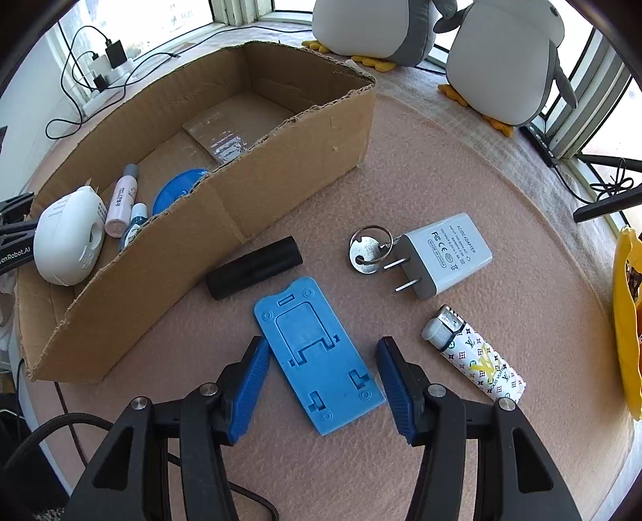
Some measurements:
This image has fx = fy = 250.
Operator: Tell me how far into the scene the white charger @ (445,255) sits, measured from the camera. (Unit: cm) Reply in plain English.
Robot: The estimated depth of the white charger @ (445,255) from the camera is 11.5 centimetres.
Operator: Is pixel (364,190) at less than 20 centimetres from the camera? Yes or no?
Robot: yes
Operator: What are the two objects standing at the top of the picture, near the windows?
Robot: They are grey and white plush penguins.
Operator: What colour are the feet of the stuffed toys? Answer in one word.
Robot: Yellow
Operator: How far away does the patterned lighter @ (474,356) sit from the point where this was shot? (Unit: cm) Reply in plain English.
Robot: Looking through the camera, the patterned lighter @ (474,356) is about 11.1 centimetres away.
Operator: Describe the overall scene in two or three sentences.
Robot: A gripper reaches over a table with a brownish-pink surface, where several small everyday items are laid out beside an open container holding more things. Two plush toys sit at the back near the windows, and cables run along the far edge.
